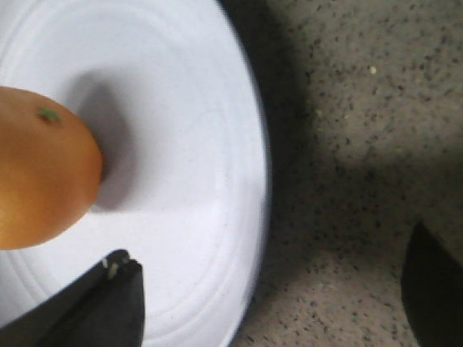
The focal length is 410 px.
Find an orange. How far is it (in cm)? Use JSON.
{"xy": [49, 158], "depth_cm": 16.7}
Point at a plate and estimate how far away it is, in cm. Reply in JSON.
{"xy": [140, 52], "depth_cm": 20.0}
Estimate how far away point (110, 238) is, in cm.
22.0
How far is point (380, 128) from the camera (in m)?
0.15
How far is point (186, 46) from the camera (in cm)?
18.2
